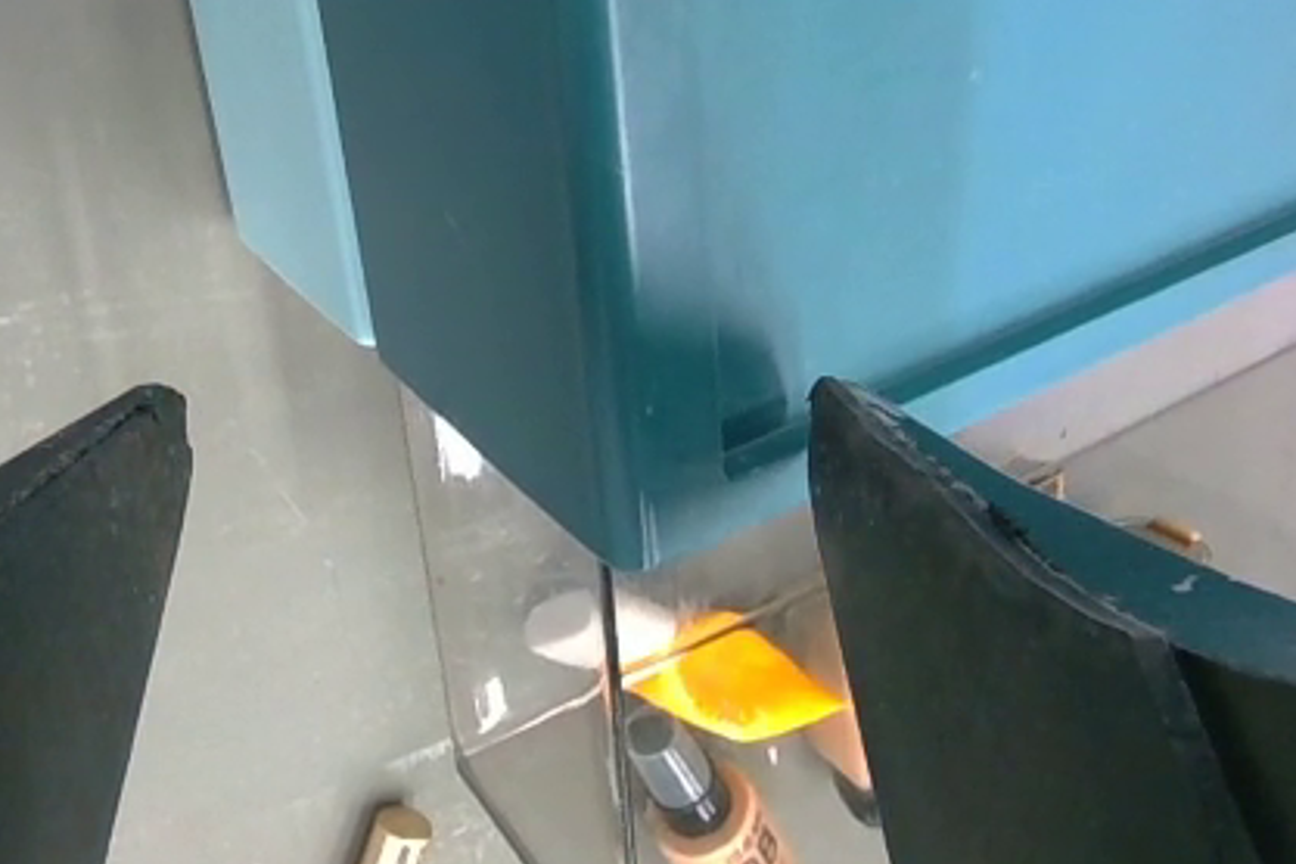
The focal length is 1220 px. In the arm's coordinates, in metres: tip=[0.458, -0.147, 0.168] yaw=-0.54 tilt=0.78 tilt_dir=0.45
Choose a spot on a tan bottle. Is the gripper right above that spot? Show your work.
Tan bottle: at (735, 859)
Going straight down, the gripper lands at: (191, 201)
Offset right in the image ≈ 0.152 m
Offset up in the image ≈ -0.222 m
Image right, in the arm's axes = (cos(yaw), sin(yaw)) = (cos(-0.54), sin(-0.54)) = (0.858, -0.514)
Image up, in the arm's axes = (-sin(yaw), cos(yaw)) = (0.514, 0.858)
Move = offset right × image right + offset up × image up = 0.152 × (0.858, -0.514) + (-0.222) × (0.514, 0.858) = (0.016, -0.269) m
Target = tip + move = (0.458, -0.147) + (0.016, -0.269) = (0.474, -0.416) m
Distance to move = √(0.016² + (-0.269)²) = 0.269 m
Lined up (within 0.02 m)? 0.269 ≥ 0.02, so no
